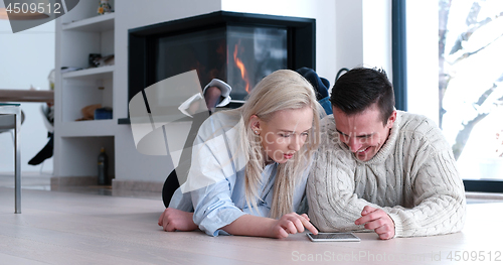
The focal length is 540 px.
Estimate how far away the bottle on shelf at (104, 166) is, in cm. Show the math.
Endpoints: (102, 147), (103, 185)
Physical size: about 29.5 cm
Size in pixels = sqrt((103 - 102)^2 + (185 - 147)^2) = 38 px
Depth = focal length * physical size / size in pixels = 540 * 29.5 / 38 = 419.2 cm
